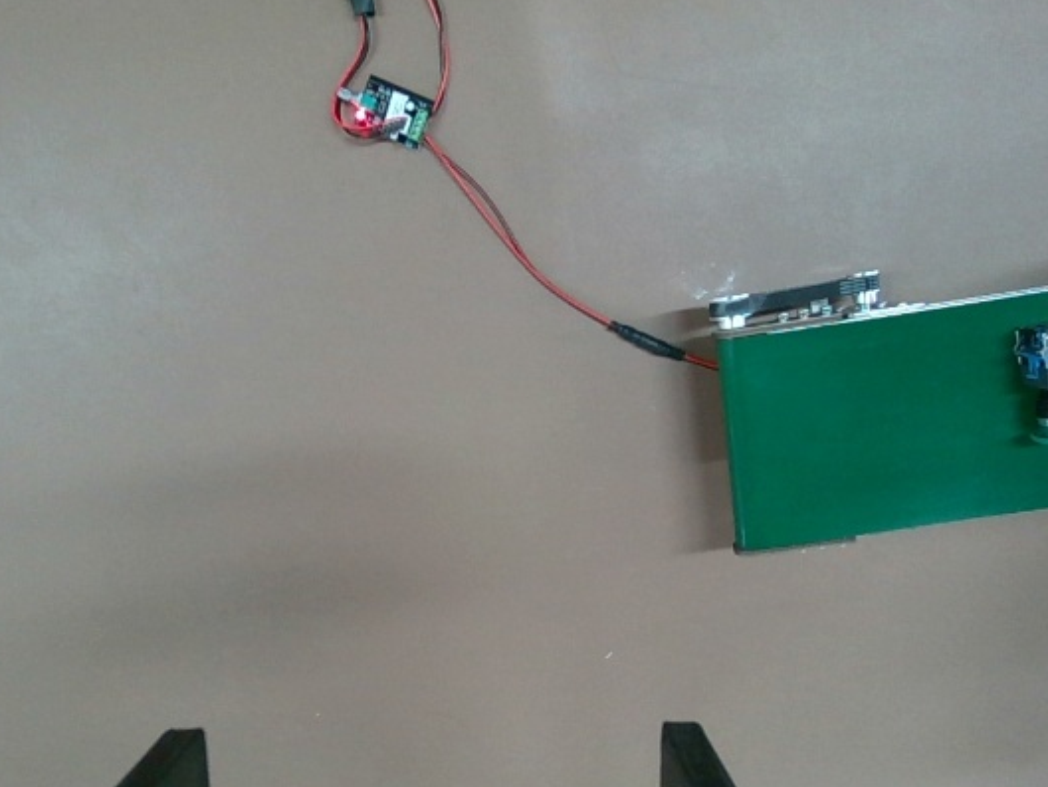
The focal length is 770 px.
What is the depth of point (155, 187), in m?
0.559
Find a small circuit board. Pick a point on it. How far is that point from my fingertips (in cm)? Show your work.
Where the fingertips would meet: at (439, 743), depth ~ 16.4 cm
Small circuit board: at (405, 112), depth ~ 53.4 cm
Ahead = object depth - fingertip depth = 53.4 - 16.4 = 37.0 cm
Right of the fingertips ~ -4.7 cm
Down from the fingertips ~ -30.0 cm
Distance = sqrt(ahead**2 + right**2 + down**2) = sqrt(37.0**2 + (-4.7)**2 + (-30.0)**2) = 47.9 cm
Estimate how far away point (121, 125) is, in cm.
54.9
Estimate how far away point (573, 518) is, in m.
0.605
